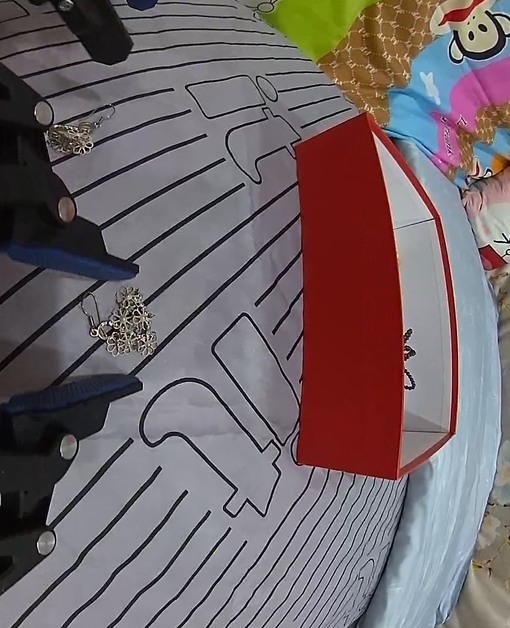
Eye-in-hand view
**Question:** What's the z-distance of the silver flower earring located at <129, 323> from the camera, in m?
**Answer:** Looks like 0.125 metres.

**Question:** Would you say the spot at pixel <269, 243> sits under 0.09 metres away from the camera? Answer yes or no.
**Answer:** No.

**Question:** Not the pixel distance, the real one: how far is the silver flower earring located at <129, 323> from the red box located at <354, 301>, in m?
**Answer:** Close to 0.118 metres.

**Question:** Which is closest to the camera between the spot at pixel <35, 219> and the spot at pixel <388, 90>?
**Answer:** That would be the spot at pixel <35, 219>.

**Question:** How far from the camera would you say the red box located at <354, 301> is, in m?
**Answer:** Its depth is about 0.176 metres.

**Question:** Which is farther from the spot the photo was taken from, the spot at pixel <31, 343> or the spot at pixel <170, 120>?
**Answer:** It's the spot at pixel <170, 120>.

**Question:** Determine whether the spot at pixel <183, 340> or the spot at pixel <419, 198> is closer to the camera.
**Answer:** Closer: the spot at pixel <183, 340>

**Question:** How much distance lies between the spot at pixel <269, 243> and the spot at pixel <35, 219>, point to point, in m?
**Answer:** Around 0.140 metres.

